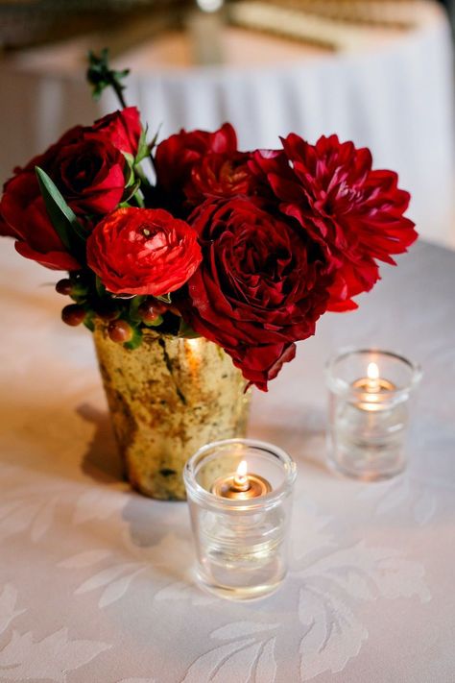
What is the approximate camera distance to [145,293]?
1.65 ft

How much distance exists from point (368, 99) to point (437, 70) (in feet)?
1.12

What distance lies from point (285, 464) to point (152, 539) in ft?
0.38

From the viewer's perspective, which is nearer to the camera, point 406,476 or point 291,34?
point 406,476

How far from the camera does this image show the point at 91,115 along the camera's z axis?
5.79ft

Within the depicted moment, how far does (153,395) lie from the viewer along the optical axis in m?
0.62

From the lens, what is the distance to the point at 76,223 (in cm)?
54

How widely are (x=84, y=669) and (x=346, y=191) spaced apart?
34cm

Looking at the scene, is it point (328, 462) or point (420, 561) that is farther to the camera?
point (328, 462)

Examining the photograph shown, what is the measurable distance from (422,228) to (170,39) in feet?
2.89

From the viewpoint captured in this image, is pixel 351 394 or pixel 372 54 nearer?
pixel 351 394

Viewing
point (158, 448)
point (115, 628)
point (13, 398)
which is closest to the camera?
point (115, 628)

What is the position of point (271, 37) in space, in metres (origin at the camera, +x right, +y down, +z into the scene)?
(0.10, -0.71, 1.99)

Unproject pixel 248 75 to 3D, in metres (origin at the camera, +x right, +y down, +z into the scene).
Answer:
(0.04, -0.54, 1.72)

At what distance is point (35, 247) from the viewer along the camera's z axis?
56 cm

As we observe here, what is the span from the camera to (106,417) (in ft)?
2.50

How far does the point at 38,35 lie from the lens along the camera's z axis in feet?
6.49

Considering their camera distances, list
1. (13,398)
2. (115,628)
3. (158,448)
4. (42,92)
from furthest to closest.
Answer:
(42,92), (13,398), (158,448), (115,628)

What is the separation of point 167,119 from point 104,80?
1.05 m

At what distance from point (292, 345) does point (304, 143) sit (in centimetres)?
14

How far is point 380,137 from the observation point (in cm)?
201

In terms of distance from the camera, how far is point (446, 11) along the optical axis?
3.20m

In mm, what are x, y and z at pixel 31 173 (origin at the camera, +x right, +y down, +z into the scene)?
(-133, -114, 580)
